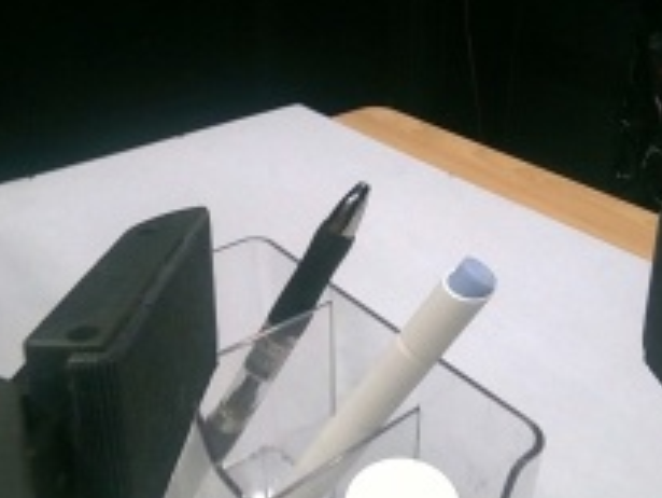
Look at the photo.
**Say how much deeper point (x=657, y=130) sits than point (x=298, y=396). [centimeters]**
Approximately 172.3 centimeters

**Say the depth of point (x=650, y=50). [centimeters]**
Approximately 185.1 centimeters

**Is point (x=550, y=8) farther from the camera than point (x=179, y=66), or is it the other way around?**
Point (x=550, y=8)

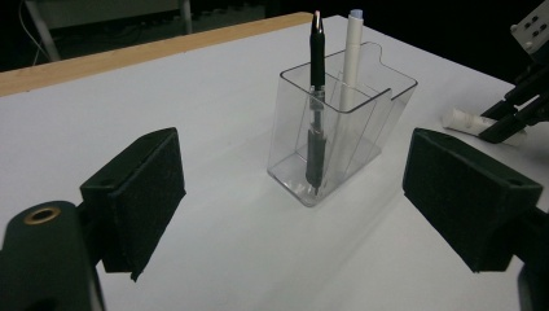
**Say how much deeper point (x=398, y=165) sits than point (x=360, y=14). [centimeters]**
Approximately 6.5 centimeters

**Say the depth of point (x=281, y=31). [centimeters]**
Approximately 54.5 centimeters

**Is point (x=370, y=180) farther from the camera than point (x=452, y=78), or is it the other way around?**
Point (x=452, y=78)

